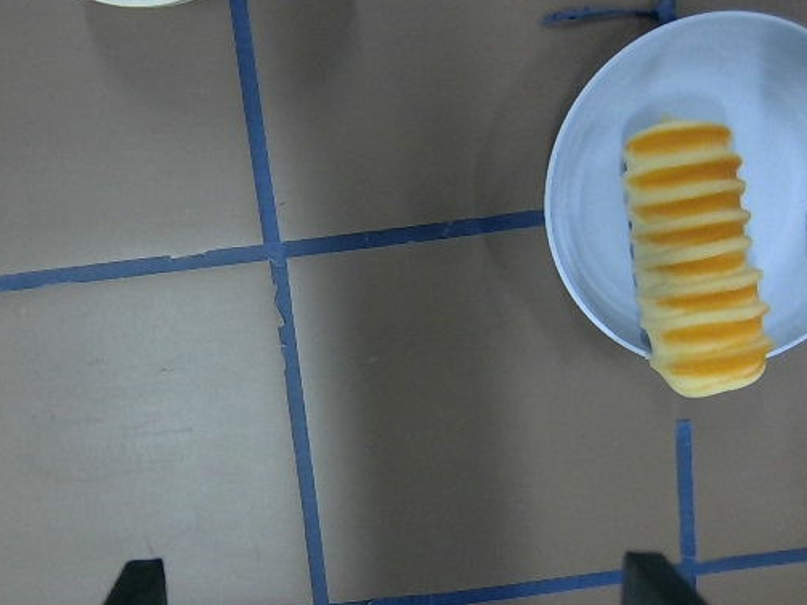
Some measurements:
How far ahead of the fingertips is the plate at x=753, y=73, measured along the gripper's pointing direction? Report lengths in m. The plate at x=753, y=73: 0.281 m.
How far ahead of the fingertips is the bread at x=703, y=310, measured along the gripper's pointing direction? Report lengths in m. The bread at x=703, y=310: 0.250 m.
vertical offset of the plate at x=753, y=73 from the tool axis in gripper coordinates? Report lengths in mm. It's 161 mm up in the gripper's frame.
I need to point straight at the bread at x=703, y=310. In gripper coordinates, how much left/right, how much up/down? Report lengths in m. The gripper should go 0.191 m right and 0.028 m up.
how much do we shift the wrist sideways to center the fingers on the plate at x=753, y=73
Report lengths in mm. Best guess: 229 mm right.
